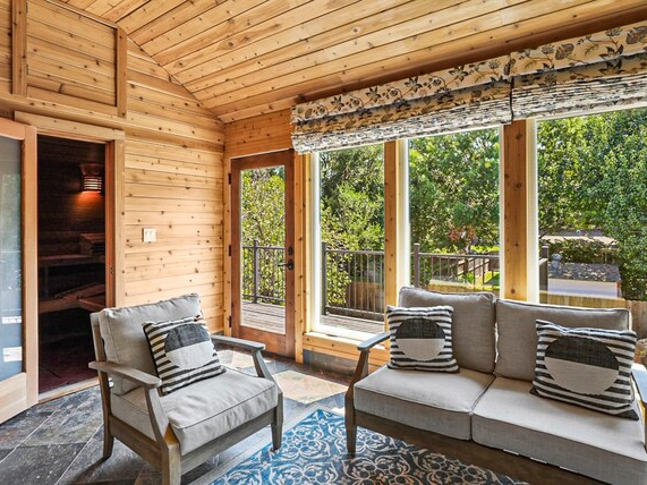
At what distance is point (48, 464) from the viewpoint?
7.46 ft

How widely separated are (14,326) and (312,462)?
239cm

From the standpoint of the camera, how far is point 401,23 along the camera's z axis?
2.75 m

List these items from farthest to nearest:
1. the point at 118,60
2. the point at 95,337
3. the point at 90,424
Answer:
the point at 118,60
the point at 90,424
the point at 95,337

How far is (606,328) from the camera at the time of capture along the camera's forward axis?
2.18 m

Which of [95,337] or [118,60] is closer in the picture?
[95,337]

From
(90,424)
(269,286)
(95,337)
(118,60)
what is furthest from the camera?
(269,286)

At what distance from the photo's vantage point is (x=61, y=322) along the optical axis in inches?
193

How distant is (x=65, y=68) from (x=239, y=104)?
1.57m

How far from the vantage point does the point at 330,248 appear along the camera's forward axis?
13.2 ft

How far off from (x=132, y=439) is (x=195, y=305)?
85cm

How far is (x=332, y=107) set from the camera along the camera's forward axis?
138 inches

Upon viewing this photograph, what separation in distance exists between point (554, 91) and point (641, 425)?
192 cm

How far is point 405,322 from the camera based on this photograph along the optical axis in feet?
8.43

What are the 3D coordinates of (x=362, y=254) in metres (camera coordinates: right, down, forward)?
(0.37, 0.11, 3.83)

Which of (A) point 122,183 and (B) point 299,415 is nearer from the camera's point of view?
(B) point 299,415

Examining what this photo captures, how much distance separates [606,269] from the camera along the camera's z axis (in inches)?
106

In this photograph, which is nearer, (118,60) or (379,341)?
(379,341)

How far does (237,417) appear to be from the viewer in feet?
6.89

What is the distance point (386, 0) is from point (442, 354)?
2.30 meters

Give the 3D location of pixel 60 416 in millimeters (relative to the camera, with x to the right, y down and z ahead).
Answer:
(-1932, 1277, 2851)

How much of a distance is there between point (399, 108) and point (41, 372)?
399cm

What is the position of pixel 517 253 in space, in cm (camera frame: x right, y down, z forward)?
(139, 8, 288)
